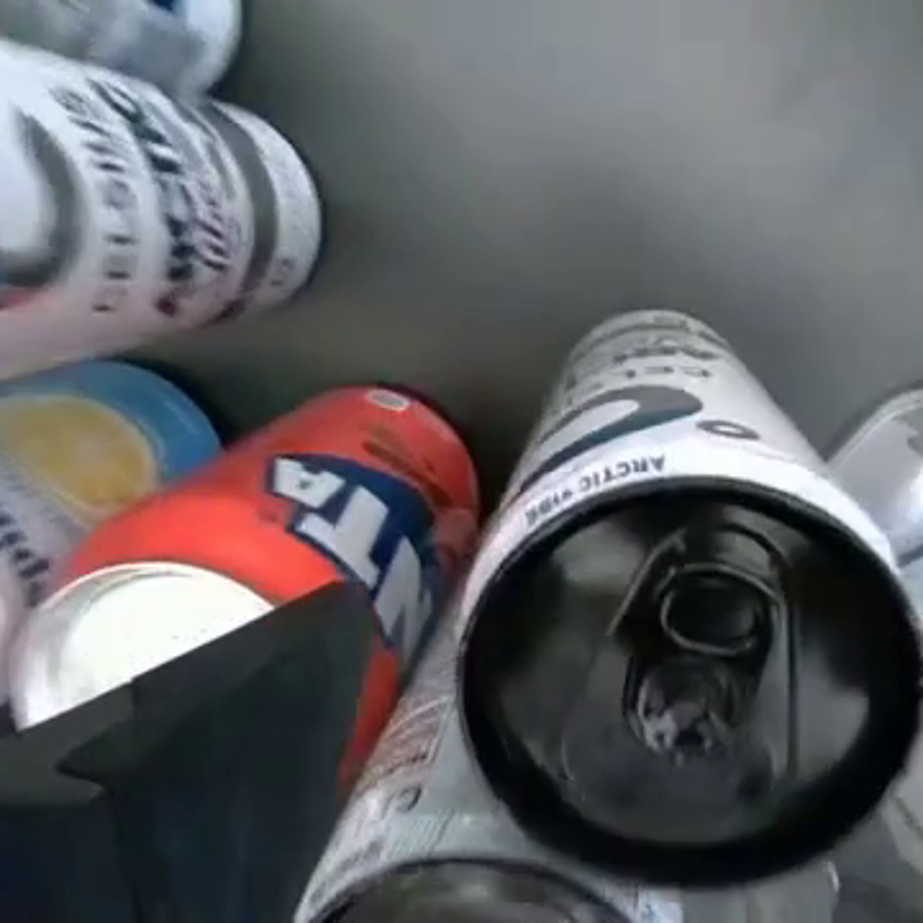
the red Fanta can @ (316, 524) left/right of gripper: left
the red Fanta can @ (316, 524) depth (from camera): 16 cm
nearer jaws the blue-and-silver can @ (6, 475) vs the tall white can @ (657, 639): the tall white can
